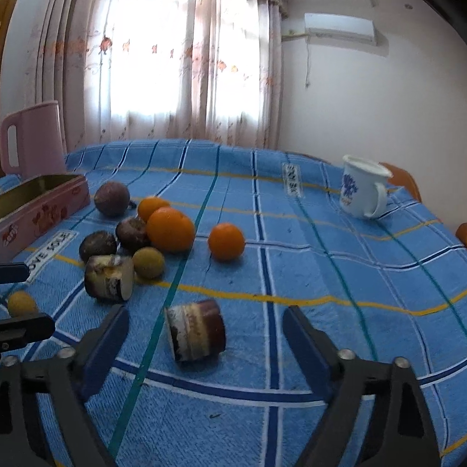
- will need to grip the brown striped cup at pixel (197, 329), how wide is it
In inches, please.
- I'd put it at 1.1 inches.
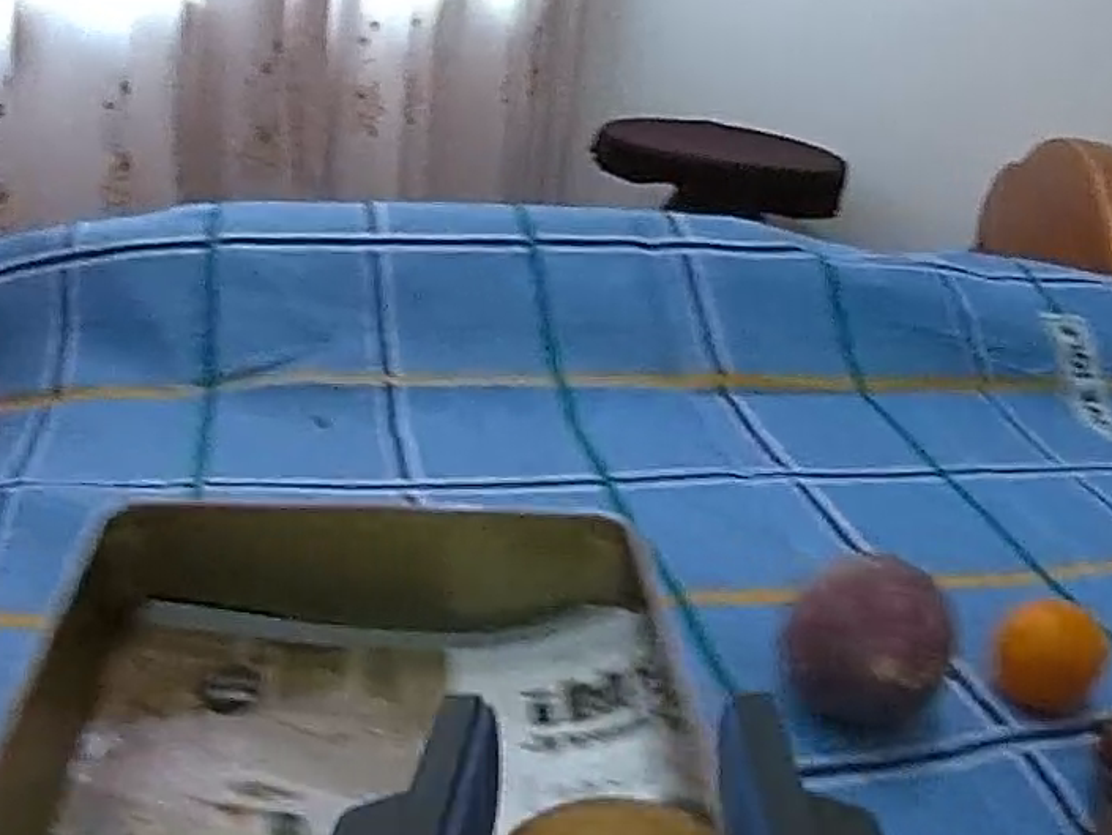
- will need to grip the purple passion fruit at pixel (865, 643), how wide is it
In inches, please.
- I'd put it at 1.9 inches.
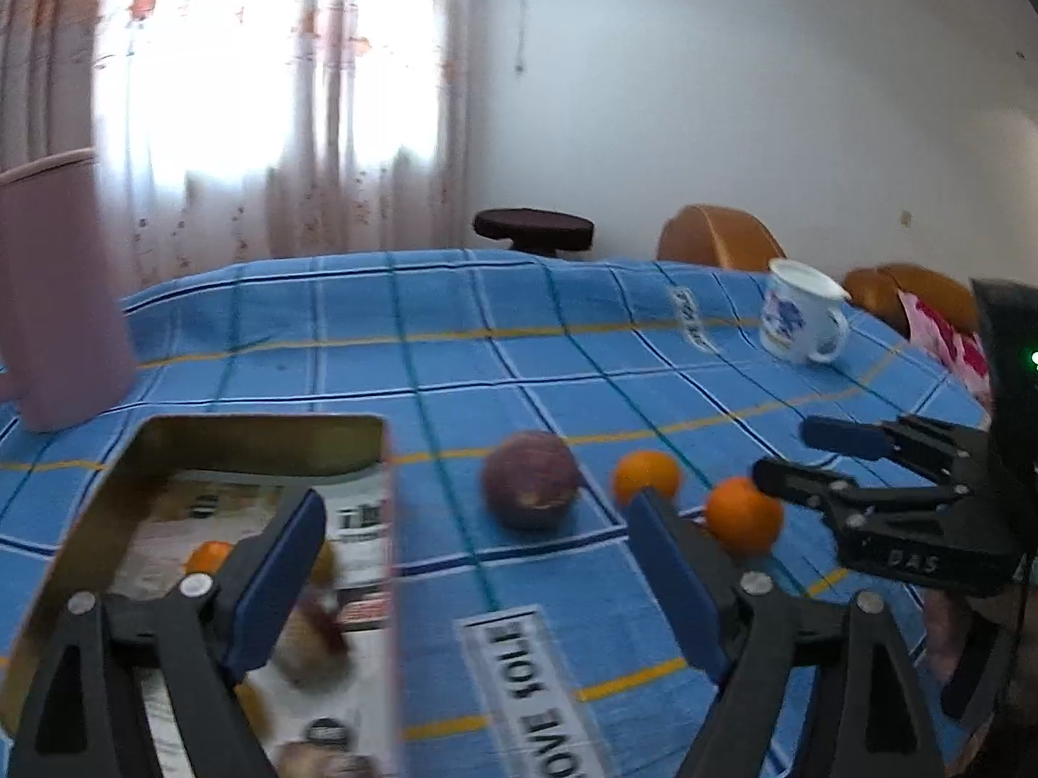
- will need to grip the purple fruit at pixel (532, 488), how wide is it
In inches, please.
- I'd put it at 1.9 inches.
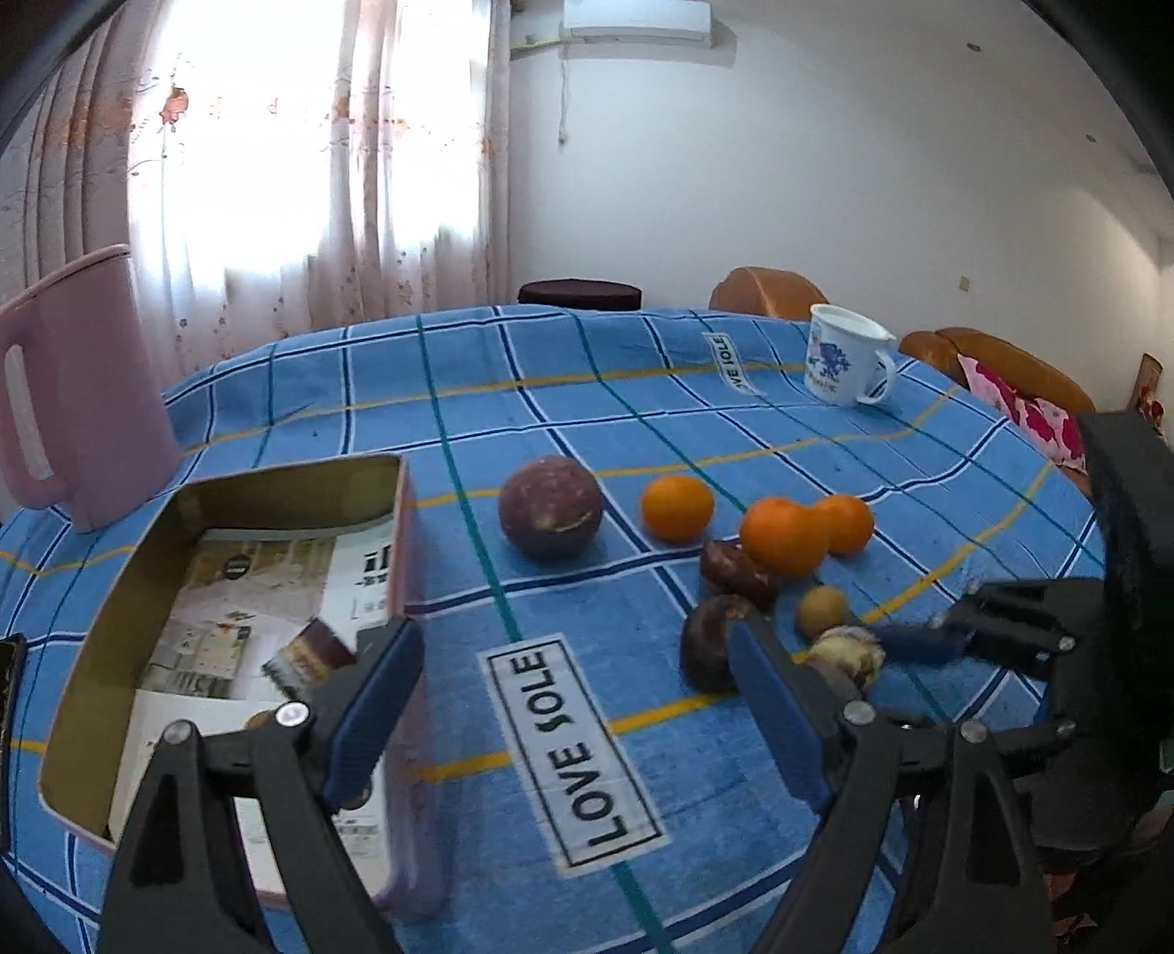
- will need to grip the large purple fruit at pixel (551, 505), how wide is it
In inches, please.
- I'd put it at 1.9 inches.
